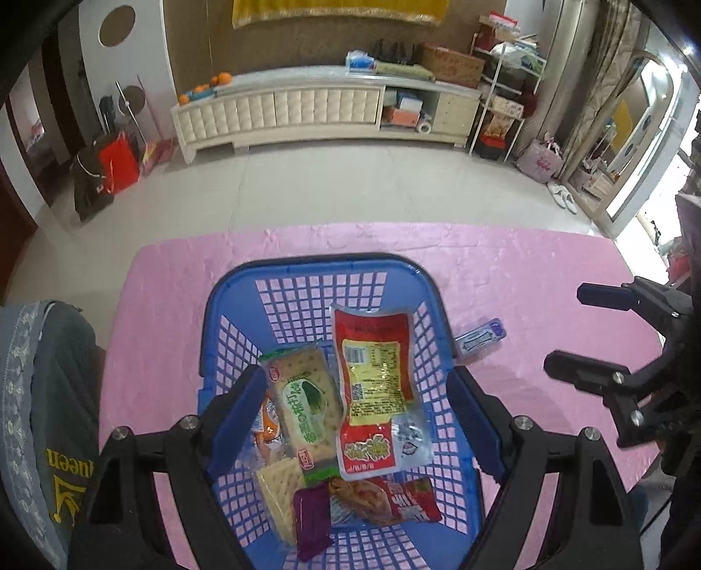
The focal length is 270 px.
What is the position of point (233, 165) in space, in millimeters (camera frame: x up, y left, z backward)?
(687, 647, -1207)

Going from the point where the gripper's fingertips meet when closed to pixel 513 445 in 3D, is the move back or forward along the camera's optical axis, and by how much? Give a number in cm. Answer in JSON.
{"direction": "back", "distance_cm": 6.9}

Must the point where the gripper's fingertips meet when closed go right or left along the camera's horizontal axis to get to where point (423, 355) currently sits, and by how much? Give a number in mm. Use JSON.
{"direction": "right", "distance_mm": 55}

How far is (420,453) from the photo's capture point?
0.187m

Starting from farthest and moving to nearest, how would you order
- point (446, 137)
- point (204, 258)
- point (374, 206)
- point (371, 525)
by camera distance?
point (446, 137), point (374, 206), point (204, 258), point (371, 525)

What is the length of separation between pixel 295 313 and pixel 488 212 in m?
1.230

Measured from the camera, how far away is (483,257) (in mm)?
401

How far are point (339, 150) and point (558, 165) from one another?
146.9 centimetres

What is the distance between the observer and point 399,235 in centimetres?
40.8

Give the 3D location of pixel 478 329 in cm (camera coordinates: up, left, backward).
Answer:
(-4.3, -15.5, -31.2)

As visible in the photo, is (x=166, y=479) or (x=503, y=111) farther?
(x=503, y=111)

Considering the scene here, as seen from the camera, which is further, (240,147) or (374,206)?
(240,147)

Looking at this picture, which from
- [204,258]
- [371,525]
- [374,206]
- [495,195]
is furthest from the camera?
[495,195]

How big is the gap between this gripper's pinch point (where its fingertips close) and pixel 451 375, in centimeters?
4.9

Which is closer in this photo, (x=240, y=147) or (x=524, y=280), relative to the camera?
(x=524, y=280)

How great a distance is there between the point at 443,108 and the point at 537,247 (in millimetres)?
1259

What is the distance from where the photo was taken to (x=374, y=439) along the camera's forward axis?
0.185m

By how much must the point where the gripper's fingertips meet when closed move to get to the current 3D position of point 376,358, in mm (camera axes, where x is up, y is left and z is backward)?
(-19, -18, -94)

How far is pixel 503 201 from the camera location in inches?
48.27

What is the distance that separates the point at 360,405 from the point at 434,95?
1.602 m

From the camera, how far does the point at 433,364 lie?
0.633 ft

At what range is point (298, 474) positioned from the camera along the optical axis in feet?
0.613

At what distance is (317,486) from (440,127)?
1.719 m

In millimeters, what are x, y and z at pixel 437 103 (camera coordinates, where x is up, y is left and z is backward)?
(1079, -465, -1178)

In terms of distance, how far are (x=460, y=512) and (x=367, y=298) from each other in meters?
0.200

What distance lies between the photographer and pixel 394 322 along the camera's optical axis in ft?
0.777

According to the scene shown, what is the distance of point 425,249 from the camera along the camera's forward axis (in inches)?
15.63
